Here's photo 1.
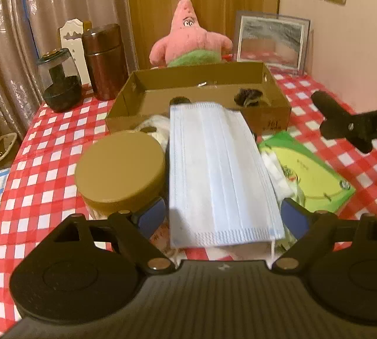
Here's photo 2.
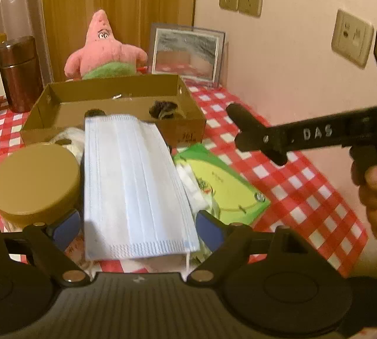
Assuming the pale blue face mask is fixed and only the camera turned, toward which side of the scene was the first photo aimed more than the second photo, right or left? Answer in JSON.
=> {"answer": "left"}
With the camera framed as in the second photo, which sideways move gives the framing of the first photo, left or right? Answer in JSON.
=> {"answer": "left"}
